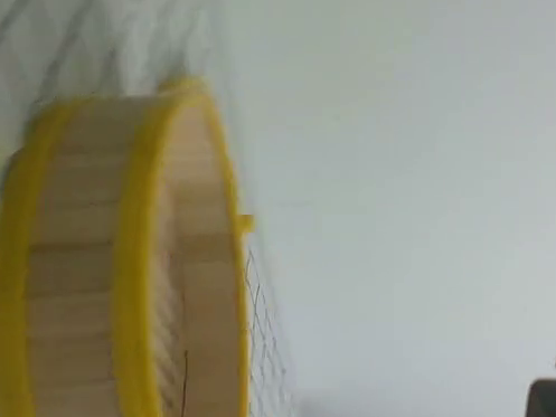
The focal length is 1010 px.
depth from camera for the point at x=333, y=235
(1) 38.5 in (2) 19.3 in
1
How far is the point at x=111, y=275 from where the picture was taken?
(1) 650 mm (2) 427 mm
2
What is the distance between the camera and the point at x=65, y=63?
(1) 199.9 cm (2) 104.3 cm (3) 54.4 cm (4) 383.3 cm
3
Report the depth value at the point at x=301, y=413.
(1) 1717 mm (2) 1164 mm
2
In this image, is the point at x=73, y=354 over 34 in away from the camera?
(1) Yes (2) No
2
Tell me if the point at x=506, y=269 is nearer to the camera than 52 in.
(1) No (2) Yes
2
